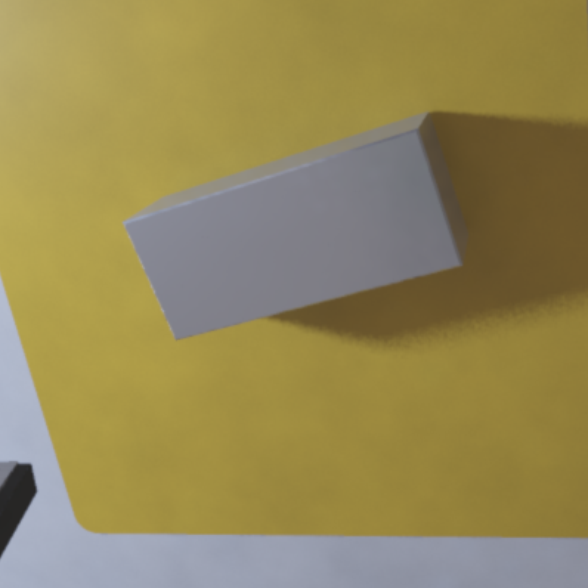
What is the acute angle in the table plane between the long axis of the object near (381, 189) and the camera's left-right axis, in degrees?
22
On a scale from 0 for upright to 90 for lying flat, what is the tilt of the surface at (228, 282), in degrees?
90
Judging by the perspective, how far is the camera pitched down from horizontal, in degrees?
62
